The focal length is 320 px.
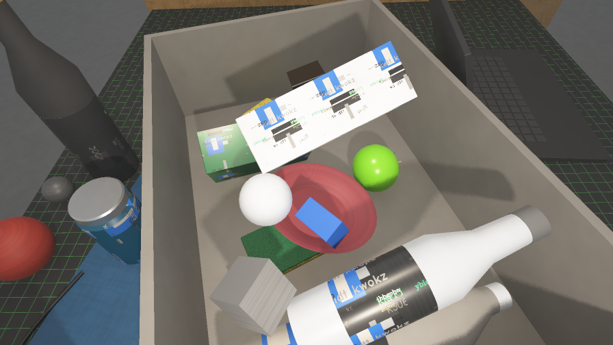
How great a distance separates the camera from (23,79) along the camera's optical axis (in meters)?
0.391

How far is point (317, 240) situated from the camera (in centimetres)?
37.5

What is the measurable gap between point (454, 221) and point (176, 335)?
0.395 meters

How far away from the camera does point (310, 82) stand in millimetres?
338

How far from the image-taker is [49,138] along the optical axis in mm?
1945

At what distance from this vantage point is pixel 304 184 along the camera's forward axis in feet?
1.442

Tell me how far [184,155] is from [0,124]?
90.68 inches

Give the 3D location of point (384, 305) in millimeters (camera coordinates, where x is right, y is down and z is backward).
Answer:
(62, 106, -258)

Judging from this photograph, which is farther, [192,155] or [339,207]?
[192,155]

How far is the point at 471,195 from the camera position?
441 millimetres

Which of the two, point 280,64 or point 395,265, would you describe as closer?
point 395,265

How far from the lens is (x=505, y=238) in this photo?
272 mm

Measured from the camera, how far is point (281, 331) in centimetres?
32.7

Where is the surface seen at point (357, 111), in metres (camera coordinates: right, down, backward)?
(0.053, -0.063, -0.339)

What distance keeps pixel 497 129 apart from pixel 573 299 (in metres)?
0.189

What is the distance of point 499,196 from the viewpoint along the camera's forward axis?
1.281 feet

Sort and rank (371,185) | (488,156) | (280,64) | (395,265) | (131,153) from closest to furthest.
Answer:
(395,265), (488,156), (371,185), (131,153), (280,64)

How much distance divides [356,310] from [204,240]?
0.287m

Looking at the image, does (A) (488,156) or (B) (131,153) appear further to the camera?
(B) (131,153)

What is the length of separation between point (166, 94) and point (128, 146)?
0.368ft

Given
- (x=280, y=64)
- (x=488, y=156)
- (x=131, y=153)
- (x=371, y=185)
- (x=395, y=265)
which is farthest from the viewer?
(x=280, y=64)

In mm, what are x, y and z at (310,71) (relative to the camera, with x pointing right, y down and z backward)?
(5, -141, -454)

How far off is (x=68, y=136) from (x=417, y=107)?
51.8 centimetres
